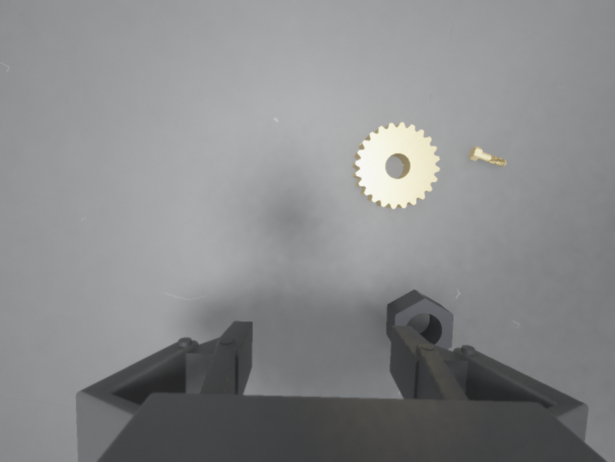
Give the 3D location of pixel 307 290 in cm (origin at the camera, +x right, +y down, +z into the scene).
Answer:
(0.0, 4.2, 22.4)

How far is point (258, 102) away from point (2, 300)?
227mm

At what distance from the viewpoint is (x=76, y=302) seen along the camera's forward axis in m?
0.222

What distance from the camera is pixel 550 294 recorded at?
0.743 ft

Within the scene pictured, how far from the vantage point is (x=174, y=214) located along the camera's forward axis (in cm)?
21.6

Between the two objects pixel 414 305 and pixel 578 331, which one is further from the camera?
pixel 578 331

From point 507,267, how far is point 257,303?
0.181 meters

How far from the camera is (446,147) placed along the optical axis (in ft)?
0.703

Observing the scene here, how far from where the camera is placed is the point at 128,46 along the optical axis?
0.670ft

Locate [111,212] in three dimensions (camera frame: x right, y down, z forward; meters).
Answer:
(-0.134, -0.013, 0.216)

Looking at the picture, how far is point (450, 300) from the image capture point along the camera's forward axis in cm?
22.6

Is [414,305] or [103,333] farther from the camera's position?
[103,333]

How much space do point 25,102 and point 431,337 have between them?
1.030 feet

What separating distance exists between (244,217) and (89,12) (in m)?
0.162

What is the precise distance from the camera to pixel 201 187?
215 mm

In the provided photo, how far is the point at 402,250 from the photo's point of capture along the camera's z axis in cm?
22.2
